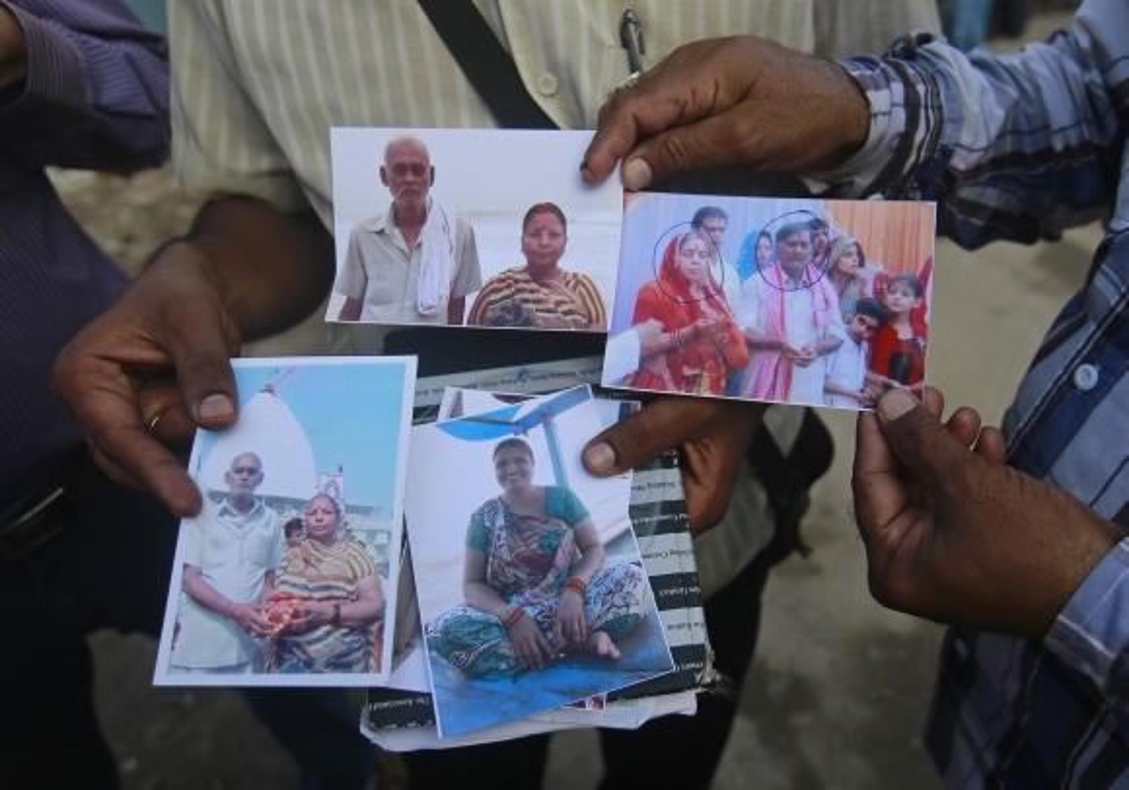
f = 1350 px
- Is it the case that the point at [32, 195] is closer to the camera than the photograph @ [526, 563]? True or false?
- False
- Depth reading at the family group photo @ [775, 298] in cm?
- 65.1 centimeters
- how far is the family group photo @ [775, 298] from the photograph @ [526, 563] in real life
(Unit: cm)
- 17.4 centimeters
- What distance separates the point at [185, 592] from the camera in cm?
- 62.5 centimeters
